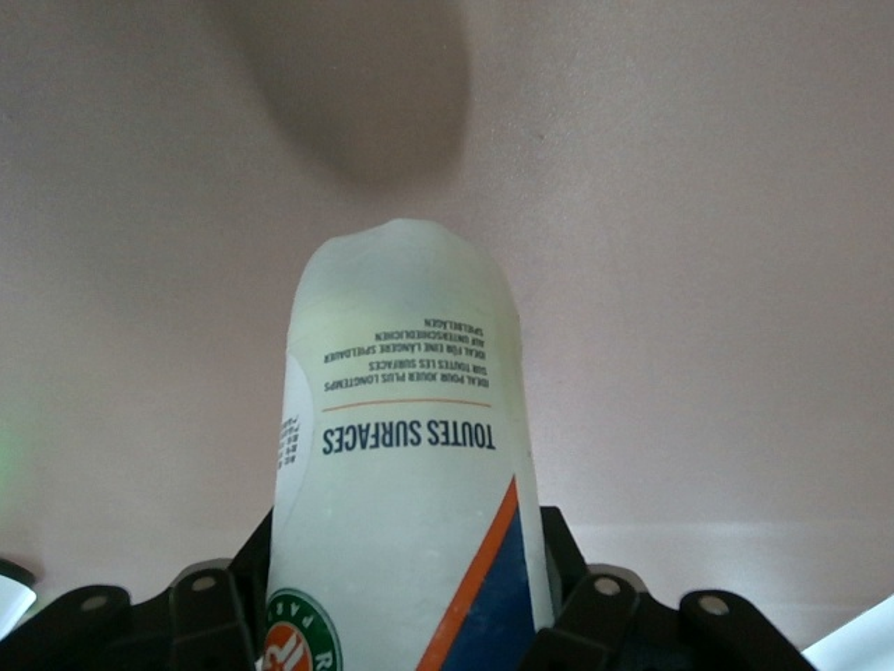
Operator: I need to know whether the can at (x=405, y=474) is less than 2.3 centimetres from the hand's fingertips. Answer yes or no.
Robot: No
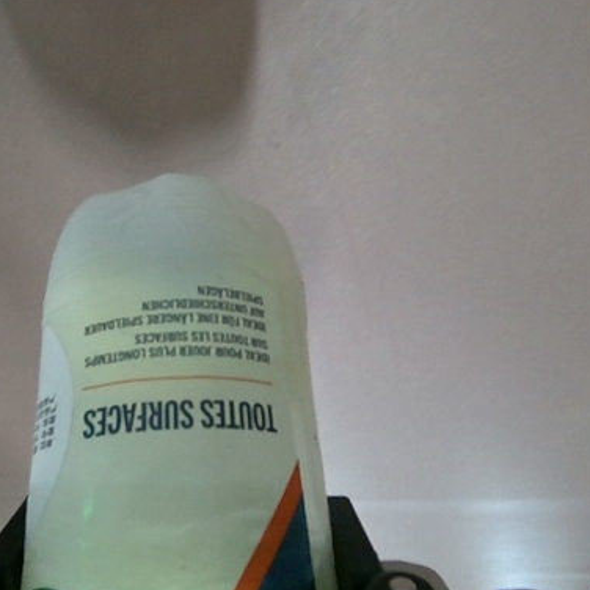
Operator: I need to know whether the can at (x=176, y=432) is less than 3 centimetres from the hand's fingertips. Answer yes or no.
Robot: No
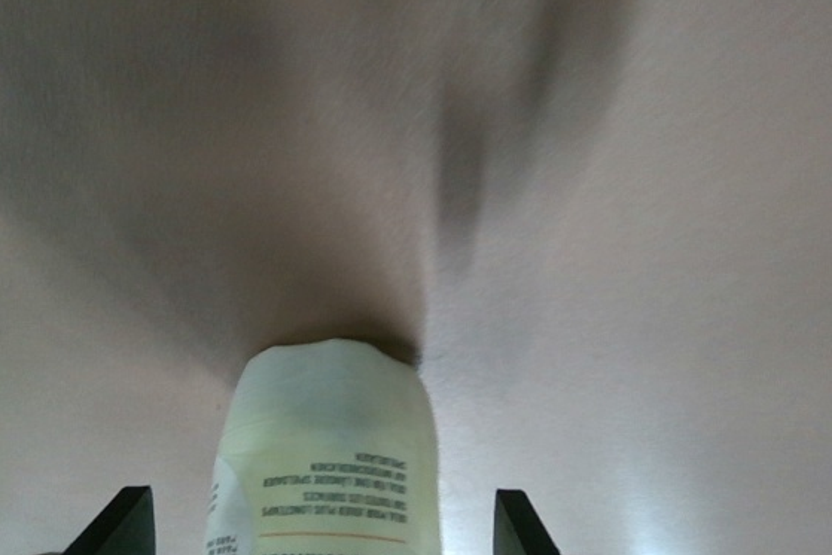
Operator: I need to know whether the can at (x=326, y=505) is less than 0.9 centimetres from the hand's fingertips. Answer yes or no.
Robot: No
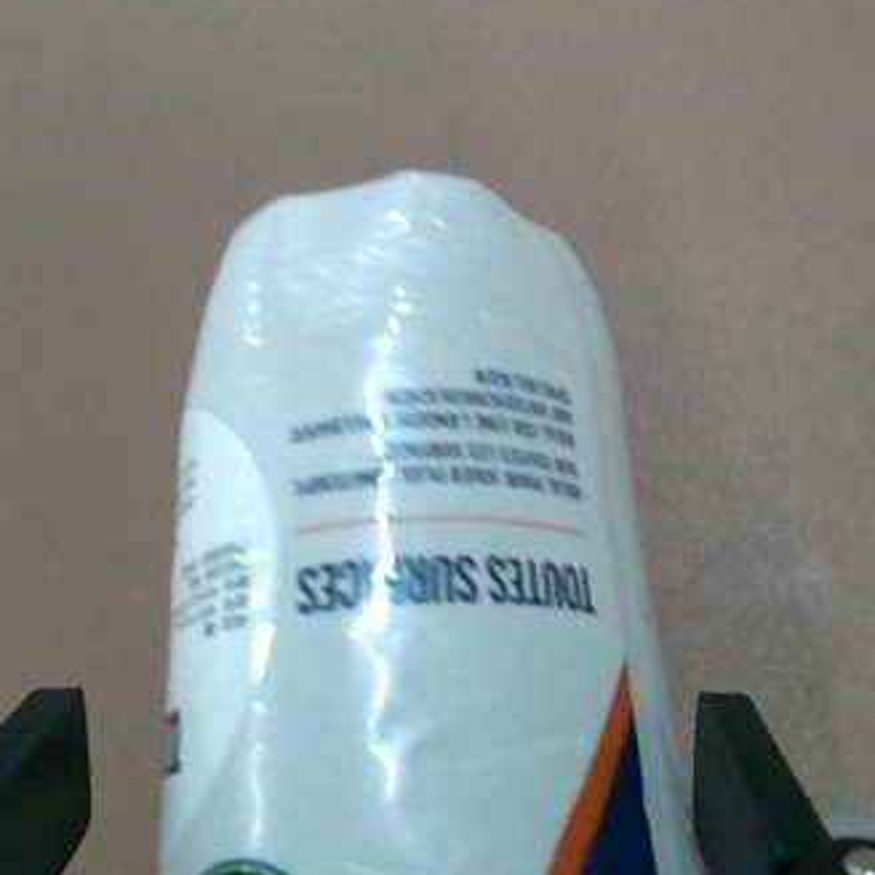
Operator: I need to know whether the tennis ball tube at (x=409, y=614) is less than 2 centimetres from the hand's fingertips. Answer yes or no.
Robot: No
